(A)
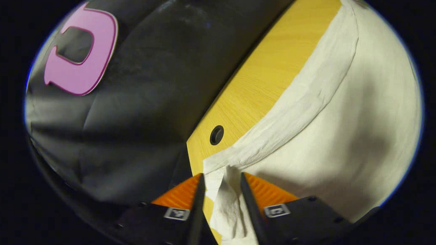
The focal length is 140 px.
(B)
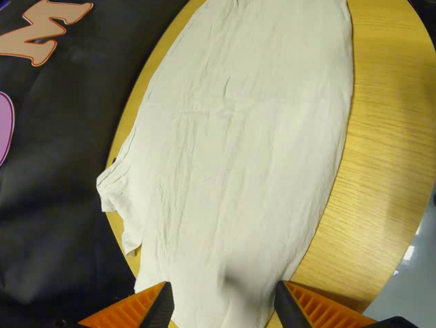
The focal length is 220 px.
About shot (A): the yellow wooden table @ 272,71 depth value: 9.7 inches
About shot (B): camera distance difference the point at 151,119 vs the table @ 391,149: 10.8 inches
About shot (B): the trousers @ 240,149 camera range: 6.7 inches
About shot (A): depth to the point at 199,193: 4.2 inches
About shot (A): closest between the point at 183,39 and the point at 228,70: the point at 183,39
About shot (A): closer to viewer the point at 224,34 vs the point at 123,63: the point at 123,63
